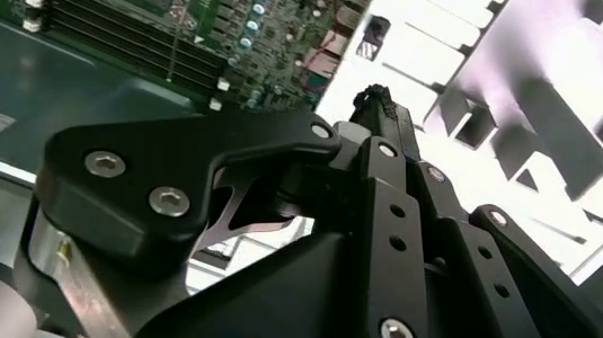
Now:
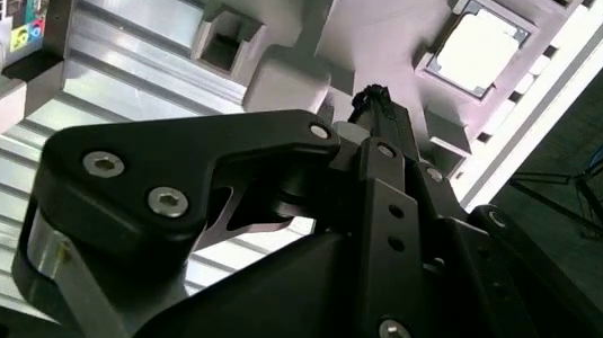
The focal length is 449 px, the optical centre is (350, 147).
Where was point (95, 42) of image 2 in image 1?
hidden
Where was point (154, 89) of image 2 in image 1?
hidden
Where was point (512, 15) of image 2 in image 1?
out of view
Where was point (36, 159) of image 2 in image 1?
hidden
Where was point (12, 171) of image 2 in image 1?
hidden
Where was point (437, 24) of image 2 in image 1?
out of view
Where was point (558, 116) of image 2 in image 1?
out of view
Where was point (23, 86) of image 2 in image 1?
hidden
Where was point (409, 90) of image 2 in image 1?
hidden
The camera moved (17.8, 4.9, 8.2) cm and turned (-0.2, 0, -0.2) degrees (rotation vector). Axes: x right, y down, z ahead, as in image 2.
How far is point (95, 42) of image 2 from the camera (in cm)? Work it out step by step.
Same point in image 1: hidden, so can't triangulate
Estimated depth ≈ 32.2 cm
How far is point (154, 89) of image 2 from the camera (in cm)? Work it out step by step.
Same point in image 1: hidden, so can't triangulate
Estimated depth ≈ 34.1 cm
